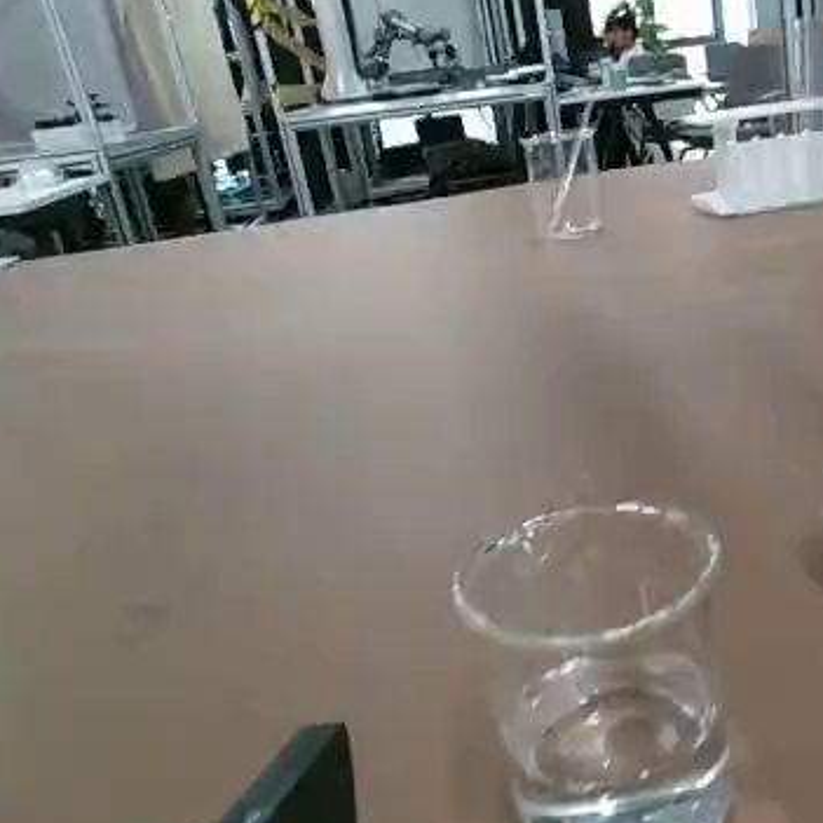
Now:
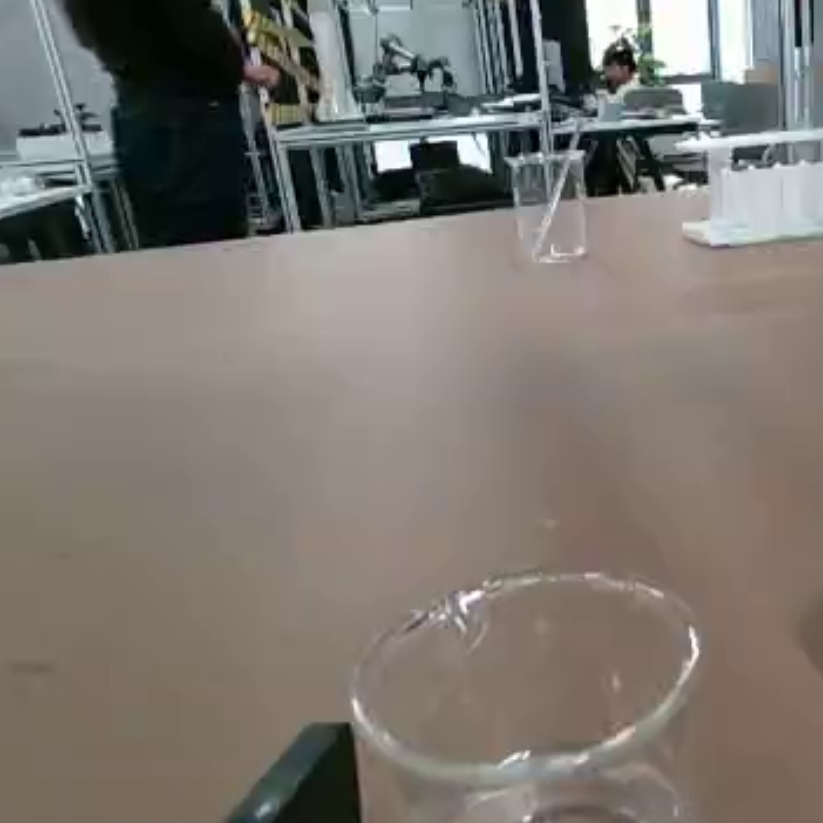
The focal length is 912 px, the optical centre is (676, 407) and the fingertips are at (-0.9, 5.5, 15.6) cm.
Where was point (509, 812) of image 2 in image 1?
[571, 696]
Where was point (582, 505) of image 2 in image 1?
[609, 456]
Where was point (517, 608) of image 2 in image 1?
[568, 534]
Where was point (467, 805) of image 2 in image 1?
[540, 681]
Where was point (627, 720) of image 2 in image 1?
[662, 605]
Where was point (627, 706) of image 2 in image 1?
[661, 598]
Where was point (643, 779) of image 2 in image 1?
[675, 668]
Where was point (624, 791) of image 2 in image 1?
[660, 678]
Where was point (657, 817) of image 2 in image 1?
[686, 694]
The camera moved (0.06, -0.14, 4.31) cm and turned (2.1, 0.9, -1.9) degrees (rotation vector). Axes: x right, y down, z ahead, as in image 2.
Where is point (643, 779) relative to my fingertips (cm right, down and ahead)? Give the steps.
Same point in image 1: (675, 668)
Lens distortion: small
Without the rotation = (675, 668) rotated by (-2.1, -0.9, 1.9) degrees = (651, 704)
Parallax in y = 704 - 779 = -75 px
Pixels from centre = 704 - 407 = 297 px
Depth = (focal length * move down - pixels from centre * move ahead) / parallax = (912 * (-0.14) - 297 * 4.31) / (-75) = (-127.68 - 1280.07) / (-75) = -1407.75 / (-75) = 18.8 cm
Right of the camera = (x - centre x) * depth / focal length = (643 - 676) * 18.8 / 912 = -0.7 cm
Down from the camera = (y - centre y) * depth / focal length = (779 - 407) * 18.8 / 912 = 7.7 cm
Offset = (right, down, depth) - fingertips = (-0.7, 7.7, 18.8) - (-0.9, 5.5, 15.6) = (0.2, 2.2, 3.2) cm
Is that point where the fingertips would close? no
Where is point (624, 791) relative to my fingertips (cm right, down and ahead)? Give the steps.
Same point in image 1: (660, 678)
Lens distortion: small
Without the rotation = (660, 678) rotated by (-2.1, -0.9, 1.9) degrees = (636, 714)
Parallax in y = 714 - 791 = -77 px
Pixels from centre = 714 - 407 = 307 px
Depth = (focal length * move down - pixels from centre * move ahead) / parallax = (912 * (-0.14) - 307 * 4.31) / (-77) = (-127.68 - 1323.17) / (-77) = -1450.85 / (-77) = 18.8 cm
Right of the camera = (x - centre x) * depth / focal length = (624 - 676) * 18.8 / 912 = -1.1 cm
Down from the camera = (y - centre y) * depth / focal length = (791 - 407) * 18.8 / 912 = 7.9 cm
Offset = (right, down, depth) - fingertips = (-1.1, 7.9, 18.8) - (-0.9, 5.5, 15.6) = (-0.2, 2.4, 3.2) cm
Is that point where the fingertips would close? no
